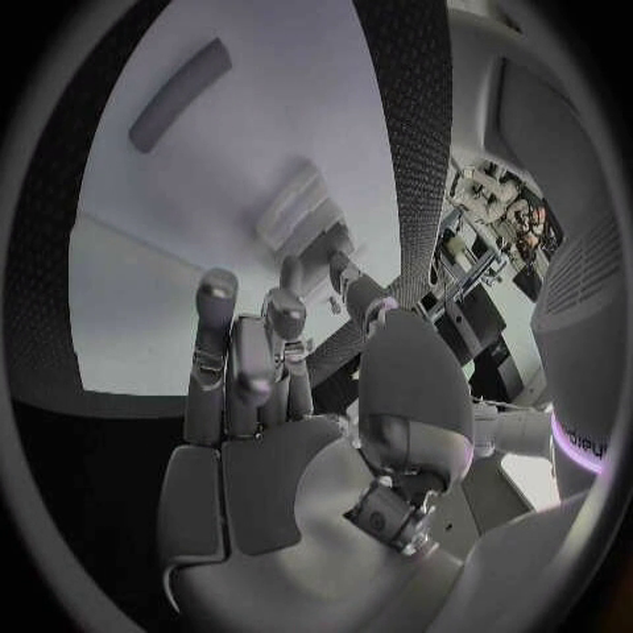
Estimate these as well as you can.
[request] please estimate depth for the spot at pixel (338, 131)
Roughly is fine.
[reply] roughly 9 cm
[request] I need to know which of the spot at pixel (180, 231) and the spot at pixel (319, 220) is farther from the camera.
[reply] the spot at pixel (319, 220)
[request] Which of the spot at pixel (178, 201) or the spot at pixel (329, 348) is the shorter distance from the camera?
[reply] the spot at pixel (178, 201)
